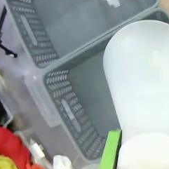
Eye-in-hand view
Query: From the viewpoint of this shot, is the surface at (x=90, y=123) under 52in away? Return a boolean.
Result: true
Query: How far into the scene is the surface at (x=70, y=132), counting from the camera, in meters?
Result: 0.554m
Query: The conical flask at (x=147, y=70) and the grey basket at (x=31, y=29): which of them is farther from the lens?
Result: the grey basket
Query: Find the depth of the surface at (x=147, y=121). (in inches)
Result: 5.6in
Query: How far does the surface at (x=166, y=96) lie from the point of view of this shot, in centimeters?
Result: 15.8cm
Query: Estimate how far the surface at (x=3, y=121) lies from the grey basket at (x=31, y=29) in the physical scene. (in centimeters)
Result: 123.5cm
